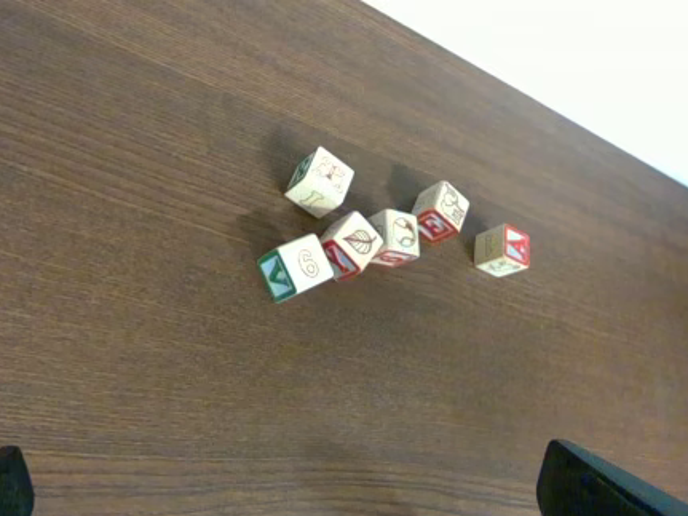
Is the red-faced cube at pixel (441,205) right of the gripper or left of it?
right

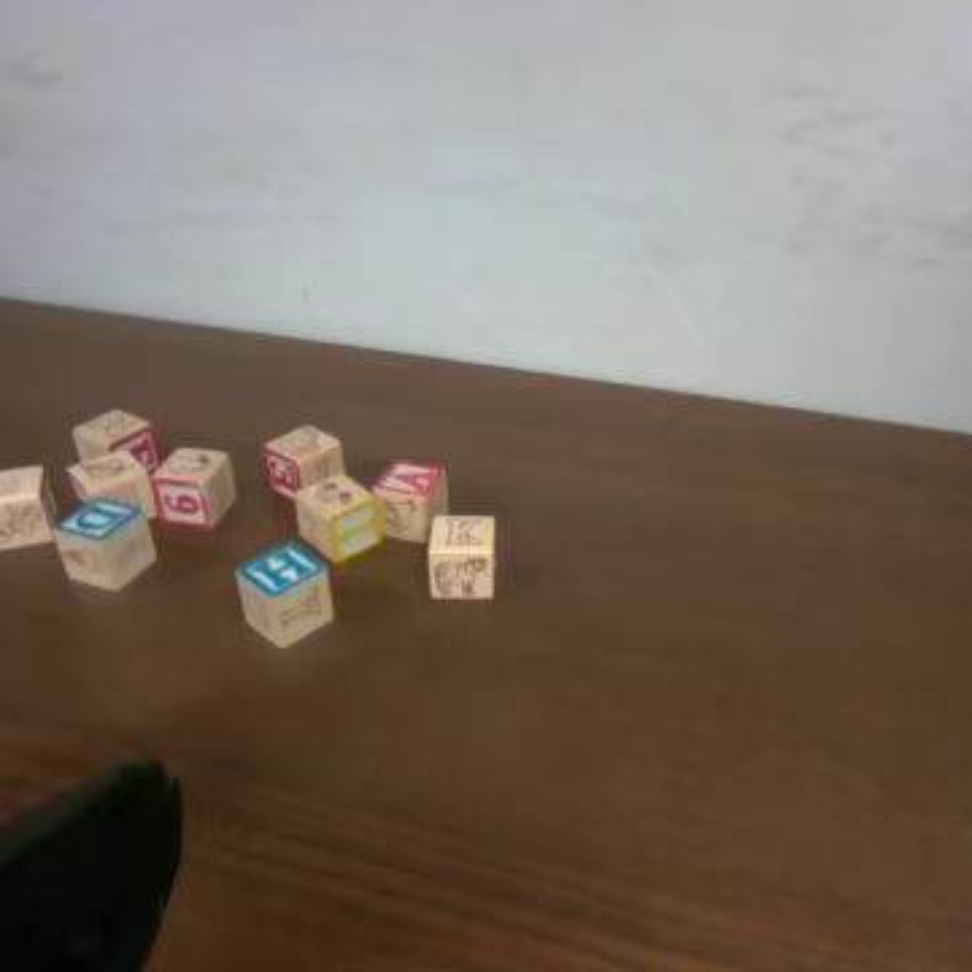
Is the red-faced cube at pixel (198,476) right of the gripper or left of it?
left

